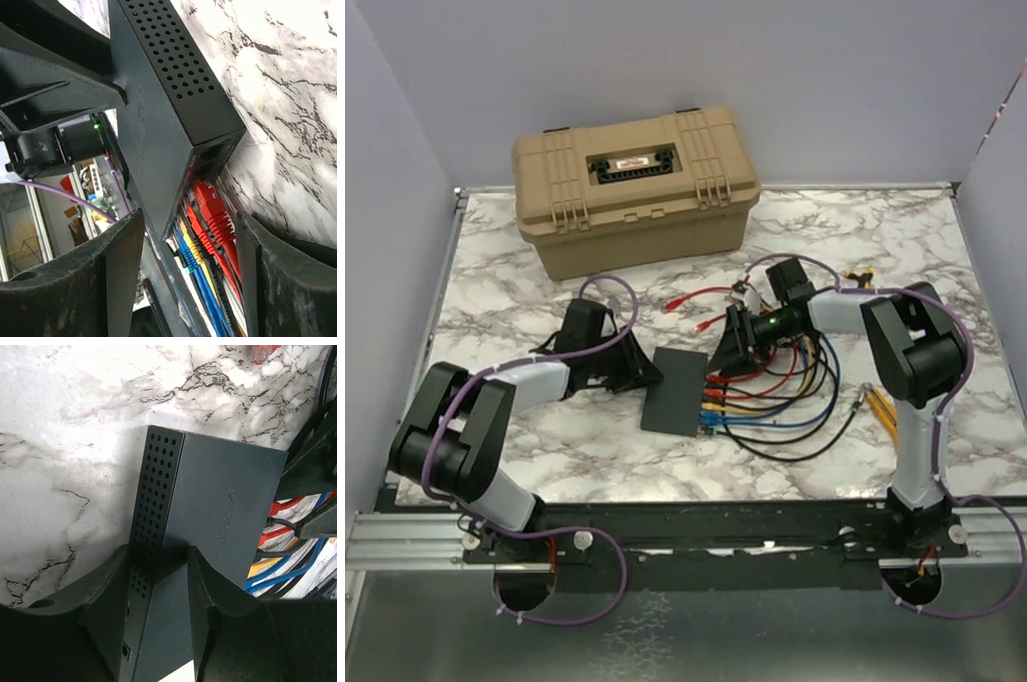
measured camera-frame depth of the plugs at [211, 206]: 14.7 centimeters
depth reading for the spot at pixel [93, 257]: 9.0 centimeters
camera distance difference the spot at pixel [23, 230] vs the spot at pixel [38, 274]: 217.7 centimeters
